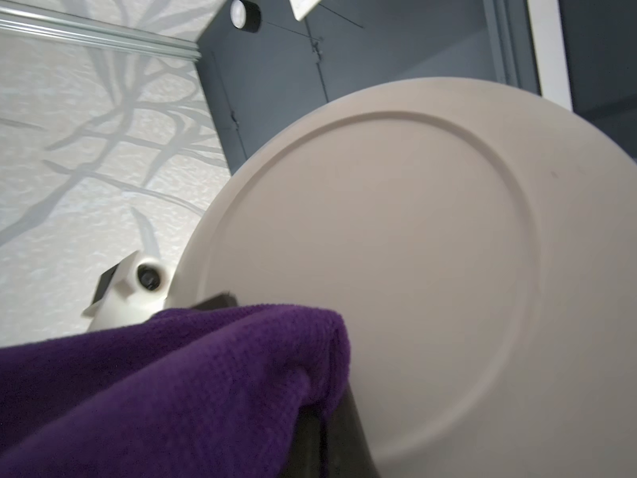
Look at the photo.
Estimate how far from the lens pixel (33,197) is. Reply in plain English.

The distance between the lens and pixel (33,197) is 0.47 meters.

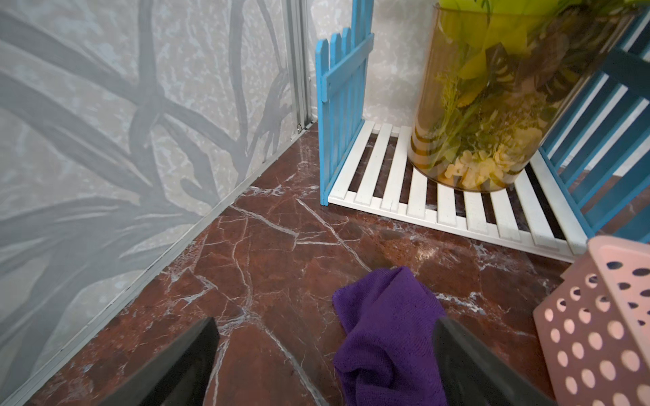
Estimate how far from the lens pixel (297,166) is. Reply in plain English.

The distance between the lens and pixel (297,166) is 0.36 meters.

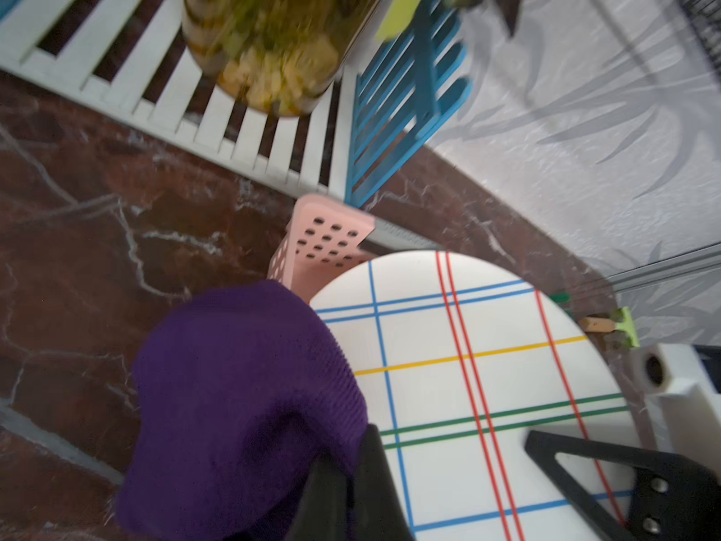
Estimate how far from the lens pixel (34,250) is. Reply in plain English.

The distance between the lens and pixel (34,250) is 0.18 meters.

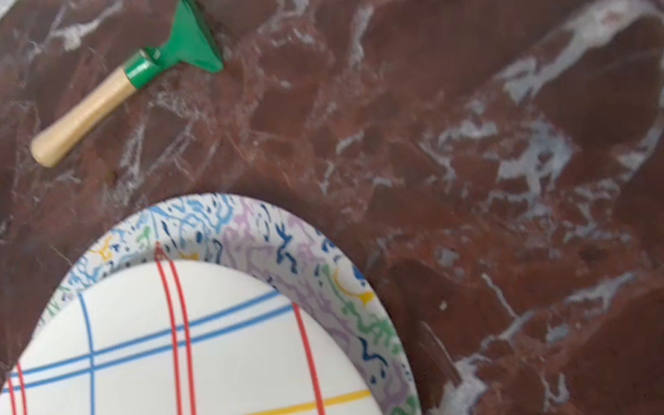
Estimate how far from the lens pixel (1,128) is. Reply in plain English.

The distance between the lens and pixel (1,128) is 0.40 meters.

